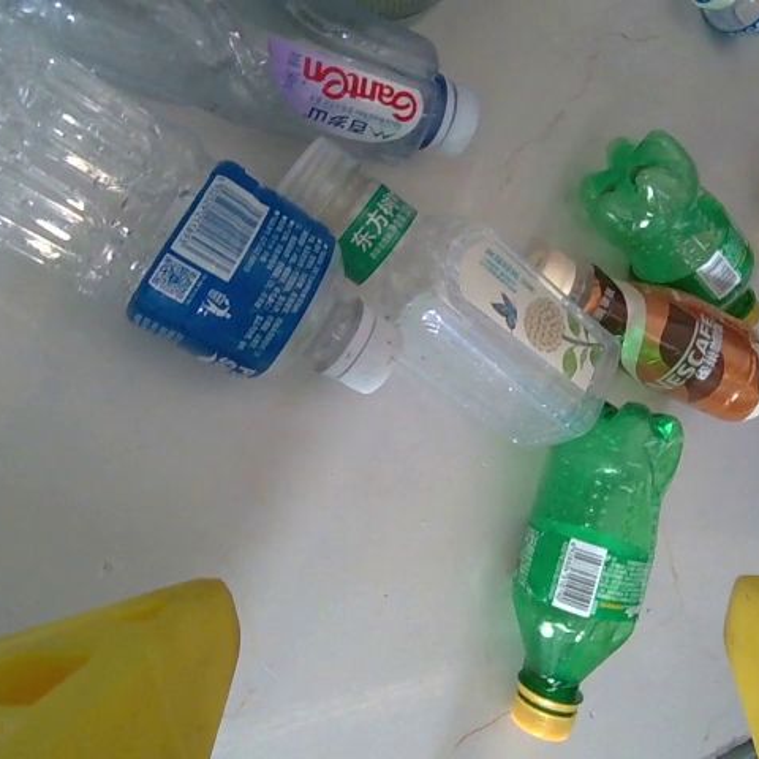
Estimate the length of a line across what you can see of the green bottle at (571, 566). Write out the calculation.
True size ≈ 5.8 cm
Edge pixels: (522, 553), (646, 586)
Size in the image = sqrt((646 - 522)^2 + (586 - 553)^2) = 128 px
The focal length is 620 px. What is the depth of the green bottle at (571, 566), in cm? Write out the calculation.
Depth = focal length * true size / size in the image = 620 * 5.8 / 128 = 28.1 cm
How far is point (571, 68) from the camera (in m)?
0.380
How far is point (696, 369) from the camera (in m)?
0.335
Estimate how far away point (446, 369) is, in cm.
26.8
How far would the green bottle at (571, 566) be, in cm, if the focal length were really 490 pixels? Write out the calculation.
Depth = focal length * true size / size in the image = 490 * 5.8 / 128 = 22.2 cm
